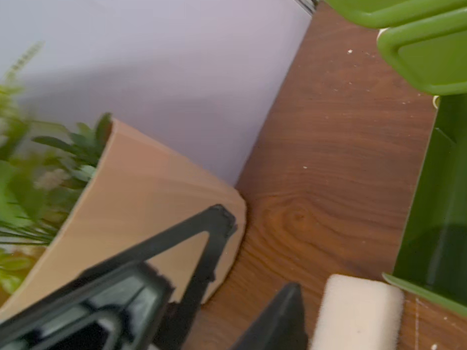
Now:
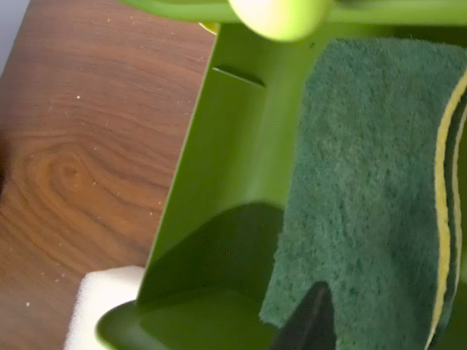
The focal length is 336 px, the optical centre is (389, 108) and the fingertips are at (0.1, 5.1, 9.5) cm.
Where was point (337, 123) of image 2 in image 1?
out of view
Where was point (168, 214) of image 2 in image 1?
[409, 219]
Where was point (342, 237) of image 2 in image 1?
out of view
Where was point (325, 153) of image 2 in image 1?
out of view
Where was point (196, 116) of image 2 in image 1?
[426, 158]
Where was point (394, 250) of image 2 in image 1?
out of view
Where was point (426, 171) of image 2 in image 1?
out of view
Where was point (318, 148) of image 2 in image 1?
out of view
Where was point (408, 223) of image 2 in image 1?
out of view
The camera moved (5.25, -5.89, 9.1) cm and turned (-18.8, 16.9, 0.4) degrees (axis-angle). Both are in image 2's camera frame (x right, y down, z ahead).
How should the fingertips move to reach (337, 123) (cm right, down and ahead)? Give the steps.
Match in image 1: out of view, so can't triangulate
Estimated depth ≈ 14.4 cm
Right of the camera = (x - centre x) * depth / focal length = (337 - 389) * 14.4 / 336 = -2.2 cm
Down from the camera = (y - centre y) * depth / focal length = (123 - 108) * 14.4 / 336 = 0.6 cm
From the fingertips = (right, down, depth) - fingertips = (-2.2, 0.6, 14.4) - (0.1, 5.1, 9.5) = (-2.3, -4.5, 4.9) cm
Between the fingers? no
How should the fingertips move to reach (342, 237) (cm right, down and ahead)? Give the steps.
Match in image 1: out of view, so can't triangulate
Estimated depth ≈ 13.0 cm
Right of the camera ≈ -1.8 cm
Down from the camera ≈ 4.7 cm
From the fingertips = (right, down, depth) - fingertips = (-1.8, 4.7, 13.0) - (0.1, 5.1, 9.5) = (-1.9, -0.4, 3.5) cm
Between the fingers? no
